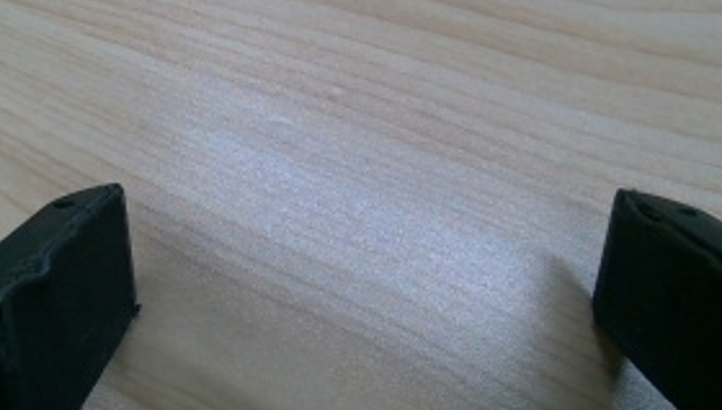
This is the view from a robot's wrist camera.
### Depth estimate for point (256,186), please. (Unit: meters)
Approx. 0.109 meters.

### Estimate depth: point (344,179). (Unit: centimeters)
Approx. 11.1 centimeters.

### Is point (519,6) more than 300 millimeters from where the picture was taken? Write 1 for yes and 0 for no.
0

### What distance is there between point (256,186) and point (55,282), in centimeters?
Approx. 4.9 centimeters.

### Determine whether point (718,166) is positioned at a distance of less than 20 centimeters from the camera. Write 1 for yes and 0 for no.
1

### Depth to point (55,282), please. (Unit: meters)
Approx. 0.065 meters.

